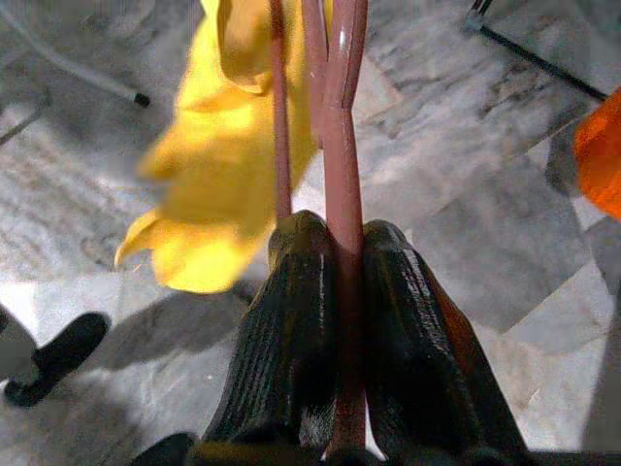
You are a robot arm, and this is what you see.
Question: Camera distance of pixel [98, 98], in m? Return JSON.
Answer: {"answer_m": 0.908}

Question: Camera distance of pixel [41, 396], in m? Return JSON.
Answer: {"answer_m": 0.662}

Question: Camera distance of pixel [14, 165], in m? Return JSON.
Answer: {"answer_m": 0.828}

